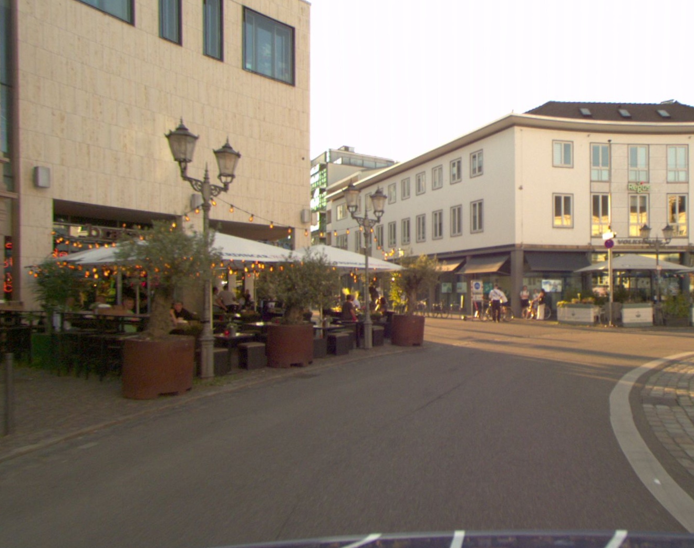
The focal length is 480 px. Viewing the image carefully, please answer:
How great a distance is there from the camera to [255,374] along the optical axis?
10530mm

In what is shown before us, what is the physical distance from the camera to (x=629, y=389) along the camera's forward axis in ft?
23.1

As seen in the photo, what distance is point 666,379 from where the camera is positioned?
7676 millimetres

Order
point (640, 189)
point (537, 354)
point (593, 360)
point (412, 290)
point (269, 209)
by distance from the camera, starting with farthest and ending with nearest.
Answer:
point (640, 189)
point (269, 209)
point (412, 290)
point (537, 354)
point (593, 360)

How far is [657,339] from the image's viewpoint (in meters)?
13.9

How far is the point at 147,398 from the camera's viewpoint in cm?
802

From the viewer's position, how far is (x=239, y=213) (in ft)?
65.9

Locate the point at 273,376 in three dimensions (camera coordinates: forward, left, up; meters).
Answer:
(10.61, 1.38, -2.15)

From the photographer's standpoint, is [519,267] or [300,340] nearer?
[300,340]

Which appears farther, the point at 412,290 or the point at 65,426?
the point at 412,290

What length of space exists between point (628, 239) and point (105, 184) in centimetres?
2496

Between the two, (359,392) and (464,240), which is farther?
(464,240)

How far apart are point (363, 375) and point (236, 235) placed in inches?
602

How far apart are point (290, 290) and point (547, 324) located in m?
15.8

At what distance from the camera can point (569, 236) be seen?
25573mm

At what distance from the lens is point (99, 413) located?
798 cm

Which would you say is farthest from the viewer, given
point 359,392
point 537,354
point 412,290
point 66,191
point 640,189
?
point 640,189

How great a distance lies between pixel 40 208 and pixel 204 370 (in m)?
9.53

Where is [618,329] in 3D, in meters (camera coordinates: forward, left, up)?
(18.04, -11.47, -2.32)

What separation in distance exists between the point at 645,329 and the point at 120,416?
1822cm

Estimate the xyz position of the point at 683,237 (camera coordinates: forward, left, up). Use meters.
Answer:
(24.42, -19.77, 2.25)

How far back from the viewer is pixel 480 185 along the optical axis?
29516mm

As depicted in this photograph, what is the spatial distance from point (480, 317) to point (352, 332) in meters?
11.8
